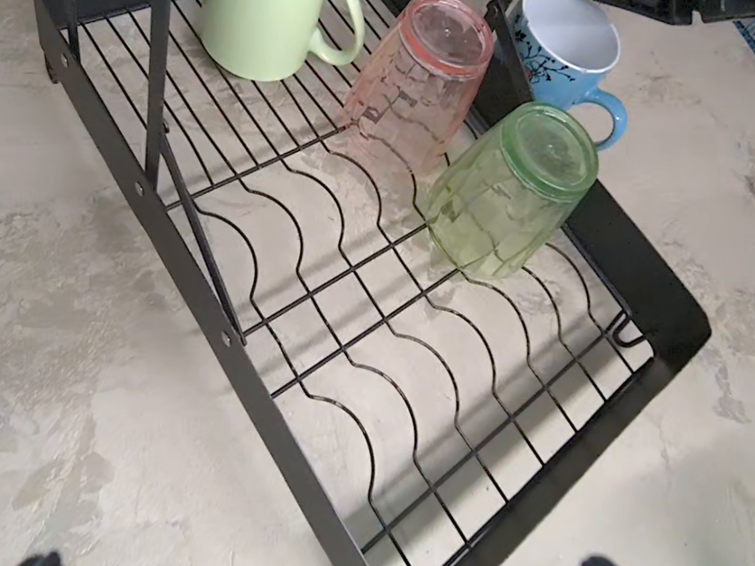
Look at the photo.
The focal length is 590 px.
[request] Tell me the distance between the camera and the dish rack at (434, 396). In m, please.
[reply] 0.381
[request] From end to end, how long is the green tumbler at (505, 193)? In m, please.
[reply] 0.116
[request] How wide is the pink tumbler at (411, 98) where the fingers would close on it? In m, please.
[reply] 0.071
